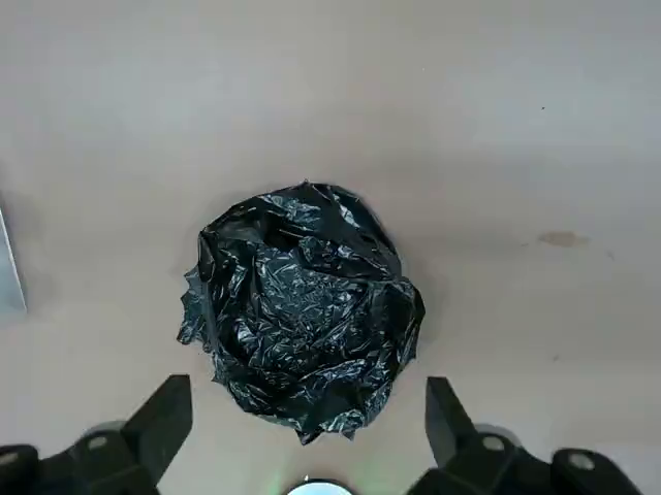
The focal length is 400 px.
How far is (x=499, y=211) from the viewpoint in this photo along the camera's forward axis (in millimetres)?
577

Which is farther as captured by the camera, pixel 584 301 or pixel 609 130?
pixel 584 301

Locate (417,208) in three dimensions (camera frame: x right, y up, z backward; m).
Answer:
(0.122, 0.064, -0.572)

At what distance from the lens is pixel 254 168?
1.793 ft

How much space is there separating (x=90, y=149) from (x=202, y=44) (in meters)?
0.20

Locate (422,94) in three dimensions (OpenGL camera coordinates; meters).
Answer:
(0.119, 0.210, -0.526)

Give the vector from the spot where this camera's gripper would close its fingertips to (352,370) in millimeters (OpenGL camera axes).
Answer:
(39, -129, -457)

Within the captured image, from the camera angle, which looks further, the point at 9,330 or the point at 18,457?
the point at 9,330

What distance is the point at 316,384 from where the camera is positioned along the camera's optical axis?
61.7 cm

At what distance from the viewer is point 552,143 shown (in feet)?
1.80

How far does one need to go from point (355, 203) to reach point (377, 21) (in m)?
0.23

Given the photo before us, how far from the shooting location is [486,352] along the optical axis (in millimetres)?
646

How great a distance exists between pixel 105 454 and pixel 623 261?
715mm

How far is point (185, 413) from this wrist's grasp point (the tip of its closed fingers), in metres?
0.05

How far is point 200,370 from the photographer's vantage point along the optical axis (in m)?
0.64

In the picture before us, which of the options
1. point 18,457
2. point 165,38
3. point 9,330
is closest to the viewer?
point 18,457

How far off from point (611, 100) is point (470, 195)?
8.72 inches

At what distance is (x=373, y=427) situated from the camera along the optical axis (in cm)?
68.2

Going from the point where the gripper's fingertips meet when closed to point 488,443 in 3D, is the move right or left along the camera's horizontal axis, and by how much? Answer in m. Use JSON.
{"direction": "right", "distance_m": 0.046}

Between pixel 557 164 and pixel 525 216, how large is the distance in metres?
0.08

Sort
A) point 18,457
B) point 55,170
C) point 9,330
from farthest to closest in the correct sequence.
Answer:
point 9,330 > point 55,170 > point 18,457

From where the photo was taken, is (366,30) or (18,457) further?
(366,30)

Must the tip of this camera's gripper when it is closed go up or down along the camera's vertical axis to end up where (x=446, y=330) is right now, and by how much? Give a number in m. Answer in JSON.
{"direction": "down", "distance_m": 0.071}

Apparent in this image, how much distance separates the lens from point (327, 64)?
0.51 metres

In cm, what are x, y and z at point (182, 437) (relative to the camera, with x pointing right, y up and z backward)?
(-5.0, -6.1, -13.2)

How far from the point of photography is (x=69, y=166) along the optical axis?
0.54 metres

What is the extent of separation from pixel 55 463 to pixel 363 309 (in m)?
0.52
